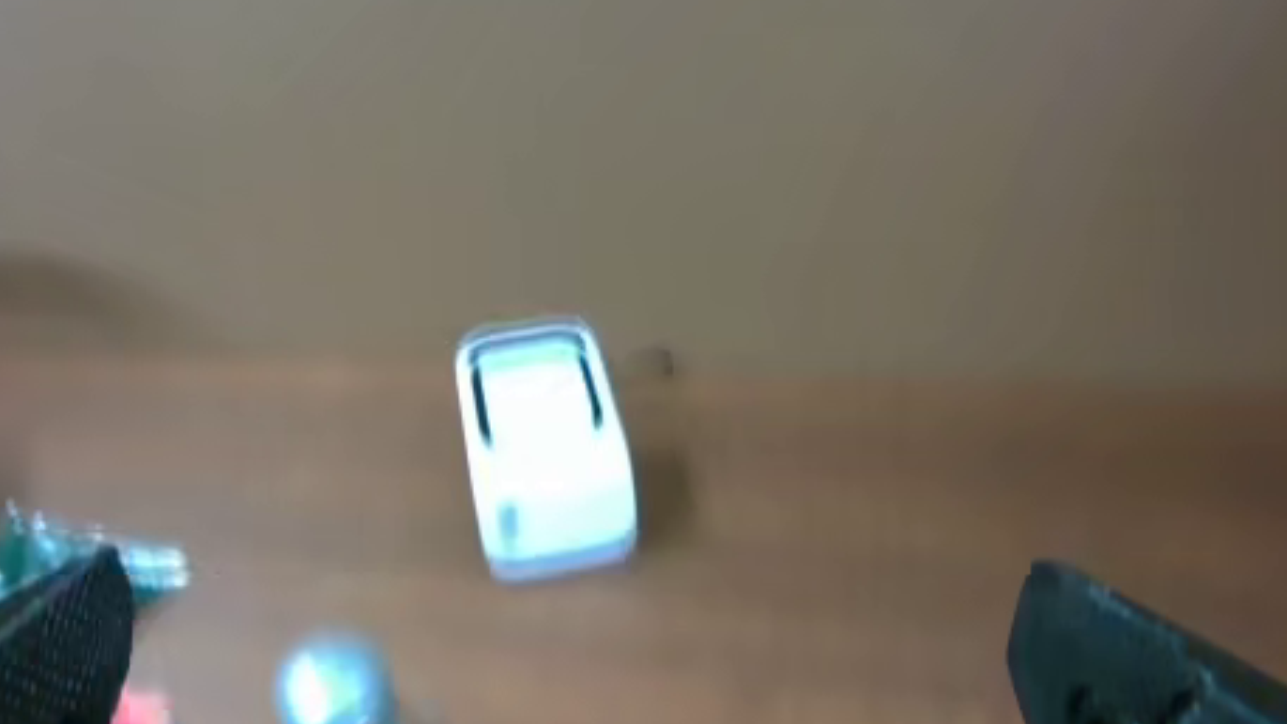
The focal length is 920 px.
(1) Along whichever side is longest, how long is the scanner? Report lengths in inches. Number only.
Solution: 6.0
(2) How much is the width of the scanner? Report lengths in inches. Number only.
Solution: 3.6
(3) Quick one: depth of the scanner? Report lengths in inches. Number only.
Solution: 20.3
